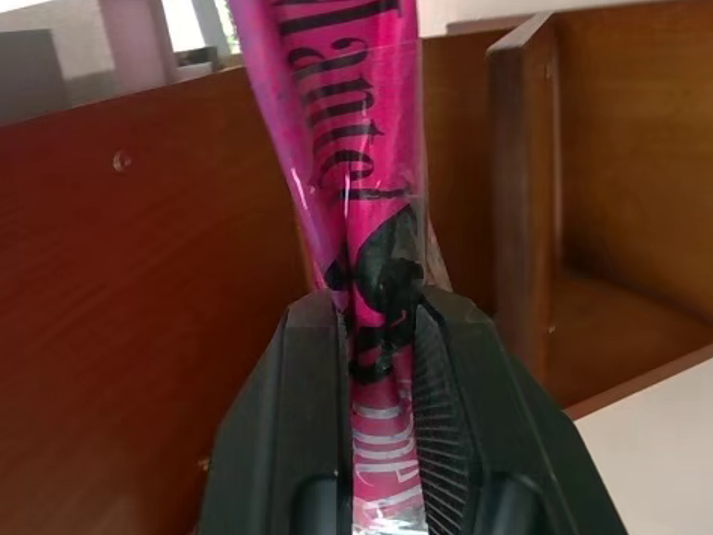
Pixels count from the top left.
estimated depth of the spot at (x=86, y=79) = 222 mm
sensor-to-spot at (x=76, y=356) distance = 194 mm
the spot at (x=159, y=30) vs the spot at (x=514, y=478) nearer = the spot at (x=514, y=478)
